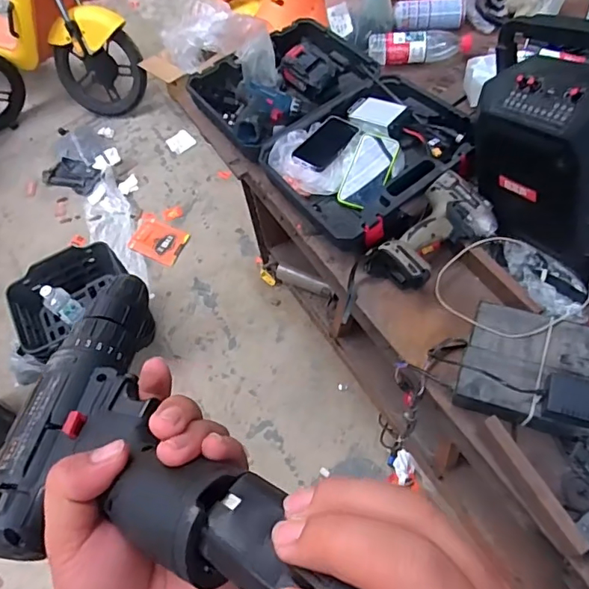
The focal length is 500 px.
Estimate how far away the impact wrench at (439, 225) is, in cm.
81.6
